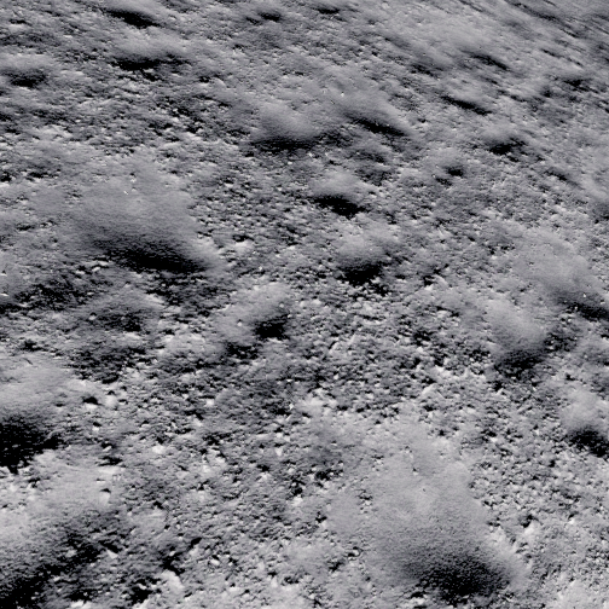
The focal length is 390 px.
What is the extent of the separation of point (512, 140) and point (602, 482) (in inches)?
220

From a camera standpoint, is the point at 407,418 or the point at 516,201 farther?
the point at 516,201

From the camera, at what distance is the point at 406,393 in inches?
158

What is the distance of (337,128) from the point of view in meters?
5.74

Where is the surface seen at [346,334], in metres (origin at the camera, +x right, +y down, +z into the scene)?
(0.45, 0.32, 4.14)

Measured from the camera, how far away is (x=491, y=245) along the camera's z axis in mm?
5449

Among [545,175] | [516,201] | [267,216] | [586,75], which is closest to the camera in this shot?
[267,216]

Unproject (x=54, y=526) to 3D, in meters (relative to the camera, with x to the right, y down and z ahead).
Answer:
(-1.78, 1.58, 2.76)

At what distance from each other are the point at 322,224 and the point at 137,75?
3.15 m

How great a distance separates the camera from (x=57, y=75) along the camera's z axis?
15.5 ft

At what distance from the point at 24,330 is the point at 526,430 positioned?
5058 mm

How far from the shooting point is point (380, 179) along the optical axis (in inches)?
215

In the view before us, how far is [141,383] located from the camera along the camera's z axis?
3.35 m

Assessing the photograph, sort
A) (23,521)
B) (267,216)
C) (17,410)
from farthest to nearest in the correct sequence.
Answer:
(267,216), (17,410), (23,521)

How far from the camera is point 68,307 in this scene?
348 cm

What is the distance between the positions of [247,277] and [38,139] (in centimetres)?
272

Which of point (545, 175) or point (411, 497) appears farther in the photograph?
point (545, 175)

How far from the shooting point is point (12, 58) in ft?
15.3

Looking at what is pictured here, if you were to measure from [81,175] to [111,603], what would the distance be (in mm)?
3885

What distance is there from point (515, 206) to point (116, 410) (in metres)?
6.12

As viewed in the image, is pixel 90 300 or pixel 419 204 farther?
pixel 419 204

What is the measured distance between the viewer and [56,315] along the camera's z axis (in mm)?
3419

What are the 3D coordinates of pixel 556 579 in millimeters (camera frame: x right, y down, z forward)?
(2387, 2605, 3626)
